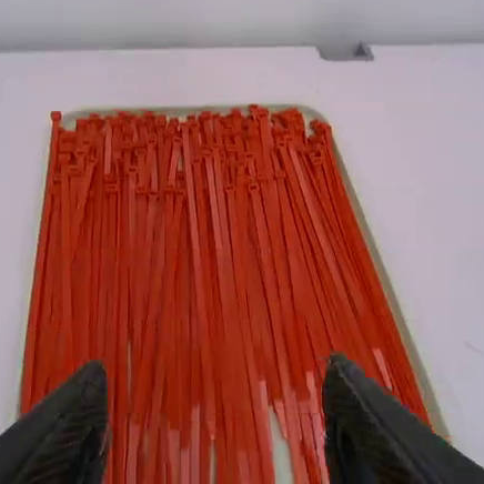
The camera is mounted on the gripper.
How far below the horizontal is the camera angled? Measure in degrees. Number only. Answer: 56
